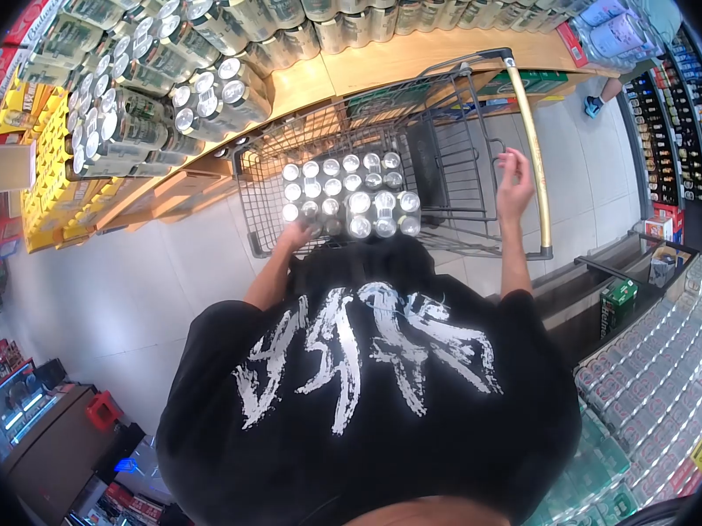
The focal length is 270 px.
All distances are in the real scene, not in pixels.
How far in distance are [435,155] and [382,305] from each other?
0.528 metres

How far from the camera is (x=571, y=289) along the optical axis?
1.190 m

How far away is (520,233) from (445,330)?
257 millimetres

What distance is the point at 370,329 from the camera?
0.979 ft

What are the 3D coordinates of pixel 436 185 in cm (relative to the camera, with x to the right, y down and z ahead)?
(24.8, -22.7, 73.5)

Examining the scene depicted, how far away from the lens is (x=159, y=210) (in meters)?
0.982

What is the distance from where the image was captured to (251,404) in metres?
0.212

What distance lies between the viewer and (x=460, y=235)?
1390 mm

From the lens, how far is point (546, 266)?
1.356 meters

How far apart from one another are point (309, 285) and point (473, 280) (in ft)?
3.725

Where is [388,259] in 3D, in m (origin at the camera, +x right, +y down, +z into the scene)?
(0.072, -0.007, 0.515)

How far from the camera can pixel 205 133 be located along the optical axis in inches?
20.33

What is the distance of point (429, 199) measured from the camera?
789 millimetres

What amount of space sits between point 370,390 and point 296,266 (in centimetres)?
41.1

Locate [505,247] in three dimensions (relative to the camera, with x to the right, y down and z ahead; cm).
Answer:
(28.8, -2.8, 44.4)

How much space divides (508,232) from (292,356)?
0.418 meters

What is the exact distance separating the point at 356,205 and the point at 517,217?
397 millimetres

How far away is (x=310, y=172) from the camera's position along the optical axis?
2.652 ft
